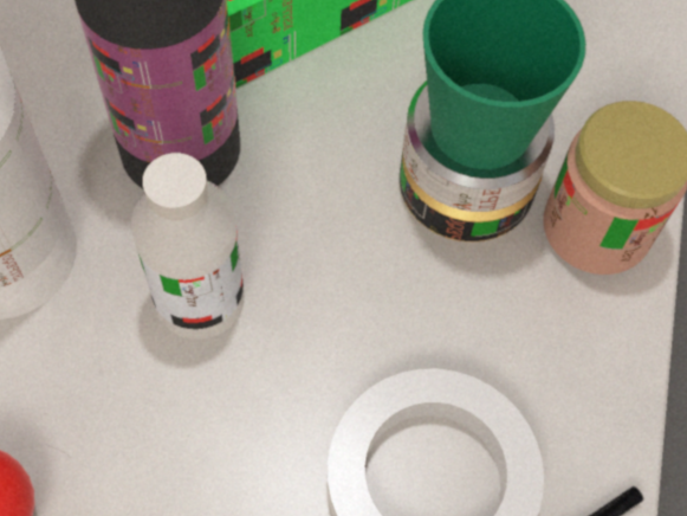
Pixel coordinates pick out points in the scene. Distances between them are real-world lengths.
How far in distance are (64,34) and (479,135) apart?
312mm

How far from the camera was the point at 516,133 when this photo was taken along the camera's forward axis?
1.855 feet

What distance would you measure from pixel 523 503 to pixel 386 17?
34.2 centimetres

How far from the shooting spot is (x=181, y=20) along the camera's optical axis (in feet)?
1.737

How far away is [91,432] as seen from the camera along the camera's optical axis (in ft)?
1.996

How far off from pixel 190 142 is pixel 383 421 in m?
0.191

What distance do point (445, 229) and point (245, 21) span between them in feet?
0.567

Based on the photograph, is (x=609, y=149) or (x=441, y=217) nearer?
(x=609, y=149)

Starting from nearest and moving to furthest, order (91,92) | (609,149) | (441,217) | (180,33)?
(180,33)
(609,149)
(441,217)
(91,92)

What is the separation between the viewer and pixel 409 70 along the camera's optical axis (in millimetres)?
723

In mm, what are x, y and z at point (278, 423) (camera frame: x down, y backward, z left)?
(92, -614, 36)

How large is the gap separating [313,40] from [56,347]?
0.258m

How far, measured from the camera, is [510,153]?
1.945 feet

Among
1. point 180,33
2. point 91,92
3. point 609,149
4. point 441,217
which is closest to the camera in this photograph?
point 180,33

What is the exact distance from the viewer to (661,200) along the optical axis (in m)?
0.583

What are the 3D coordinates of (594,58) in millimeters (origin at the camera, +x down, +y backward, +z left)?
(-133, -732, -167)

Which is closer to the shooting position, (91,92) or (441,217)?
(441,217)

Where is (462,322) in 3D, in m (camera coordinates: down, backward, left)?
(0.038, -0.644, -0.070)

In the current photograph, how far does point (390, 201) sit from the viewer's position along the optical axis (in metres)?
0.679

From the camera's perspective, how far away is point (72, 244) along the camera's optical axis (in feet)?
2.123

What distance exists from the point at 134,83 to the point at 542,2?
0.708ft

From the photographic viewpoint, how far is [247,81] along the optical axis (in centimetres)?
71.3
